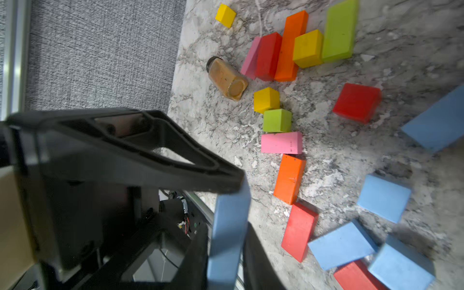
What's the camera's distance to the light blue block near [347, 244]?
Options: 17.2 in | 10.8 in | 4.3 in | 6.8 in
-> 6.8 in
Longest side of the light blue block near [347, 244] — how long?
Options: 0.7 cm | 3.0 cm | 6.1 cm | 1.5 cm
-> 6.1 cm
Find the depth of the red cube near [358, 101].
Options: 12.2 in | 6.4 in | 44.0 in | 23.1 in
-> 6.4 in
